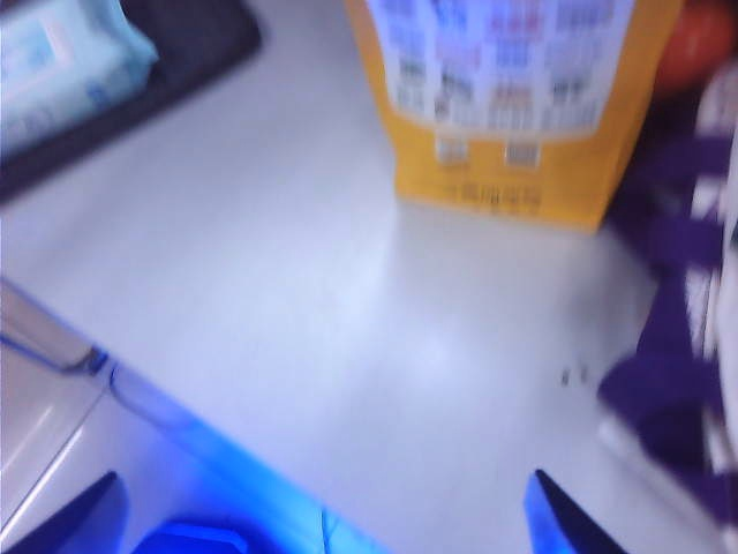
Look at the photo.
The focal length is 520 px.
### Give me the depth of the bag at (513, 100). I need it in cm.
26 centimetres

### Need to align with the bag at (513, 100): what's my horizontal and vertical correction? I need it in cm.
7 centimetres right, then 2 centimetres up

